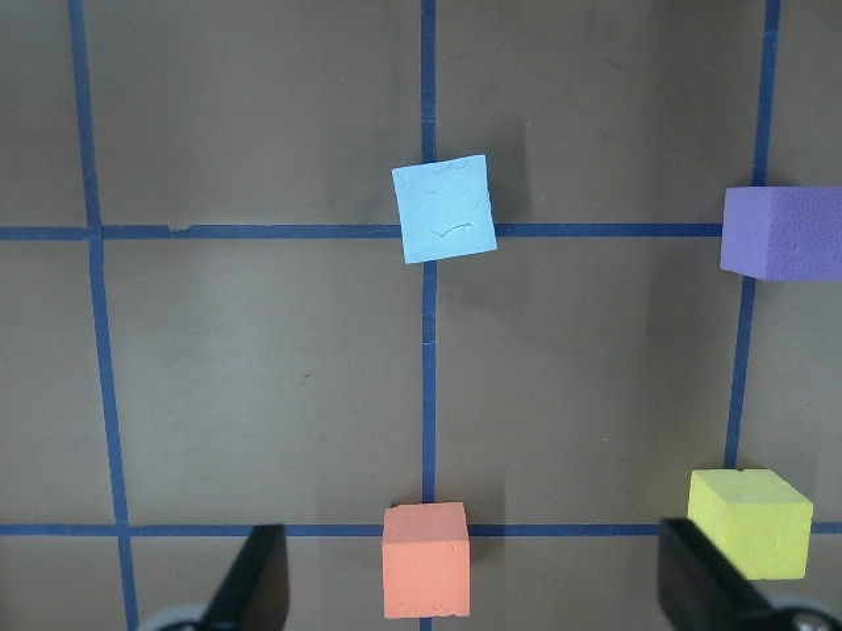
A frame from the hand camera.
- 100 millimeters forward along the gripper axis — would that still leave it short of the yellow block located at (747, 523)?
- yes
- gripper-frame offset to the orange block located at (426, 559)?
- Using the gripper's own axes, the move from the fingertips to the orange block located at (426, 559) is 0.4 inches to the left, 5.5 inches down and 9.8 inches forward.
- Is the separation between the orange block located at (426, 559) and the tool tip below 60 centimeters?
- yes
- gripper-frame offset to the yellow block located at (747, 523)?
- Move 8.3 inches to the right, 4.5 inches down and 9.8 inches forward.
